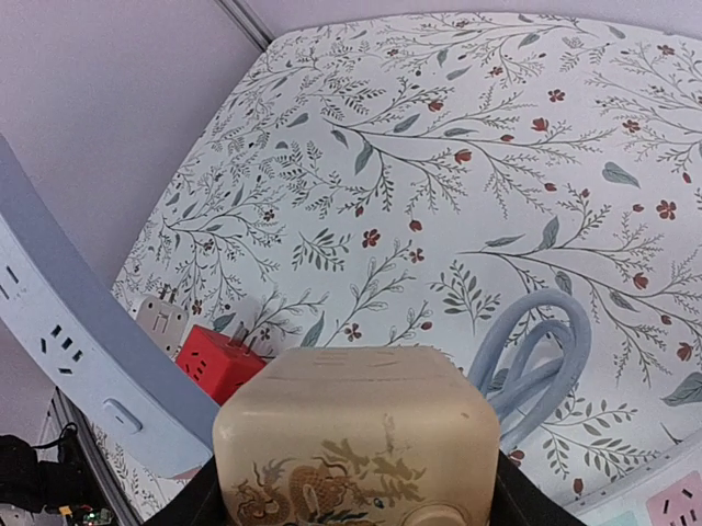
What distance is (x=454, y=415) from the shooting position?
2.41 inches

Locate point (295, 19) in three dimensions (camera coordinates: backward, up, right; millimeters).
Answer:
(-543, 413, -97)

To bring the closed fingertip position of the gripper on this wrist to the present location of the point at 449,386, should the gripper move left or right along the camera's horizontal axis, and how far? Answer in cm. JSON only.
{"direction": "right", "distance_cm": 1.8}

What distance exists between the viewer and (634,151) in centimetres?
22.5

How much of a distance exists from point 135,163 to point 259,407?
0.600 meters

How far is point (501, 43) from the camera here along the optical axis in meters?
0.332

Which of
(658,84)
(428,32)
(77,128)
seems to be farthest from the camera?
(77,128)

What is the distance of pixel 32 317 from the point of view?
10.7 cm

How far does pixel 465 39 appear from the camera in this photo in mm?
360

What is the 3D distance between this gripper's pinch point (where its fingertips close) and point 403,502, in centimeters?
3.5

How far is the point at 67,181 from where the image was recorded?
1.459 ft

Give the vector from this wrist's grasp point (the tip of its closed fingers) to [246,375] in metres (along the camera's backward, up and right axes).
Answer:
(-0.174, -0.034, -0.082)

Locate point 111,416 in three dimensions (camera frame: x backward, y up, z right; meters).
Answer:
(-0.121, -0.063, -0.097)

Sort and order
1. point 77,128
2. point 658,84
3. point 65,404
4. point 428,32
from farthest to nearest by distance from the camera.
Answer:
point 65,404 → point 77,128 → point 428,32 → point 658,84

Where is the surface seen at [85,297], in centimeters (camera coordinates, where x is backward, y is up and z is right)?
(-11.5, -1.4, -10.0)

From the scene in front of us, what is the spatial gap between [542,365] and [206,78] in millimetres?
651

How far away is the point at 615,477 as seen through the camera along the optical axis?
0.157 metres

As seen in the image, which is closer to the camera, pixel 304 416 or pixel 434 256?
pixel 304 416

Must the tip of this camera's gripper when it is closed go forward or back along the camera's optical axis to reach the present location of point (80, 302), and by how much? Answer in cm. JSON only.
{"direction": "forward", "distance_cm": 1.8}

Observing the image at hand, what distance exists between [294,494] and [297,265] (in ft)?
0.919

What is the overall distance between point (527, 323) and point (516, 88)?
0.720ft

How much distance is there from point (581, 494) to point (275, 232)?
0.337 meters

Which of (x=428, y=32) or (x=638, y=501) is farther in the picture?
(x=428, y=32)

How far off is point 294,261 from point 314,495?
0.285 m

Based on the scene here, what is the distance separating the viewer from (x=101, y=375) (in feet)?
0.378

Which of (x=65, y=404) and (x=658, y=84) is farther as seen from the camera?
(x=65, y=404)

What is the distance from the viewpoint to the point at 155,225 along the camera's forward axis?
1.645 feet
